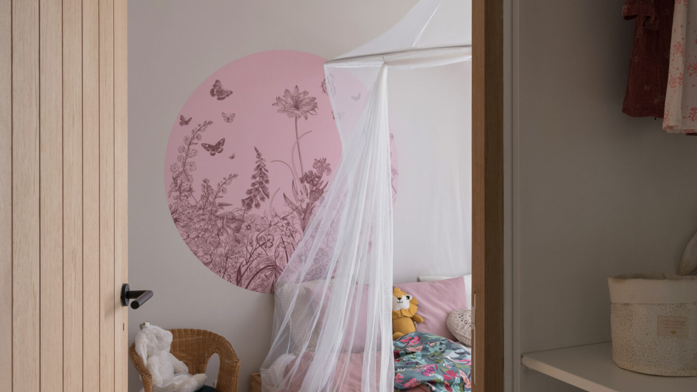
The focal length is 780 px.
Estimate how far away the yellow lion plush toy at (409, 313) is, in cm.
418.4
